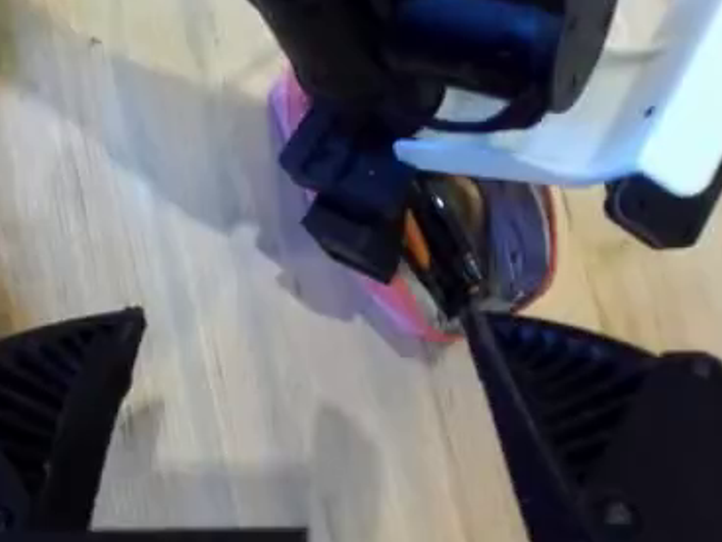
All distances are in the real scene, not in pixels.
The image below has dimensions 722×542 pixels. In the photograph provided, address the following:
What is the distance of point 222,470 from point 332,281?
144 mm

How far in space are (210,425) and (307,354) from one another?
0.256 feet

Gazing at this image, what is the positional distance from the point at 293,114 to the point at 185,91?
0.257ft

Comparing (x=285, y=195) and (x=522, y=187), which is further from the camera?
(x=285, y=195)

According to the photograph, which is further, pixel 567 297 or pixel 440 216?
pixel 567 297

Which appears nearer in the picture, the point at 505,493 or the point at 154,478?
the point at 154,478

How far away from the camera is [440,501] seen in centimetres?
49.3

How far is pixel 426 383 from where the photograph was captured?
0.501m

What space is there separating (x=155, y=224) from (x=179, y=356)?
8.9 centimetres

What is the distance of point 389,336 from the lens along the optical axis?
0.499 meters

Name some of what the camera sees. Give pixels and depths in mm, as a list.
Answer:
- bag [409, 301]: 458 mm

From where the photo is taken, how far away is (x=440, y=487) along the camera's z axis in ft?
1.621

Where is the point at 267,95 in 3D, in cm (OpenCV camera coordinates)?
(-6.6, -12.4, 50.0)

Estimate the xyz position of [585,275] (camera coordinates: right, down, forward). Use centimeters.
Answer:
(16.4, 0.3, 54.4)

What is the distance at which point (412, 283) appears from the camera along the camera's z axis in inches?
19.05

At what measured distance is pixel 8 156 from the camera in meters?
0.449

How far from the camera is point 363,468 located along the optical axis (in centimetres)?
48.3

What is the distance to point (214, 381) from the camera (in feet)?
1.523
